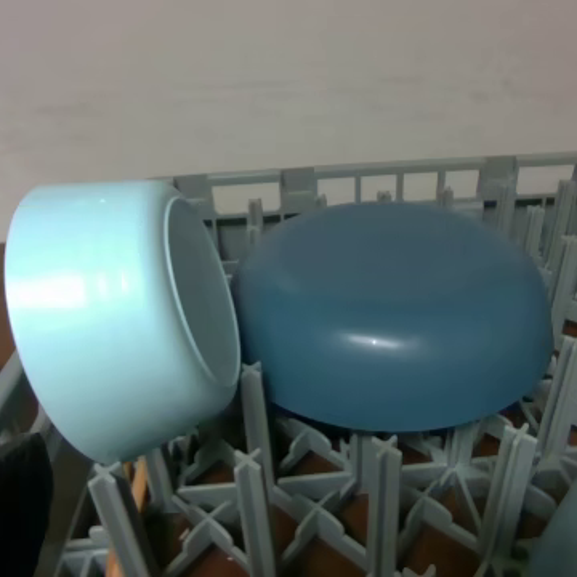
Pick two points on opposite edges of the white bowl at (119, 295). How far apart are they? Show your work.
Real size ≈ 9.9 cm
Edges: (82, 184), (160, 442)
Size in pixels = sqrt((160 - 82)^2 + (442 - 184)^2) = 270 px
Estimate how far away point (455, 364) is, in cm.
24.1
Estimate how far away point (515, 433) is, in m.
0.202
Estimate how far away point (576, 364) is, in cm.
25.4
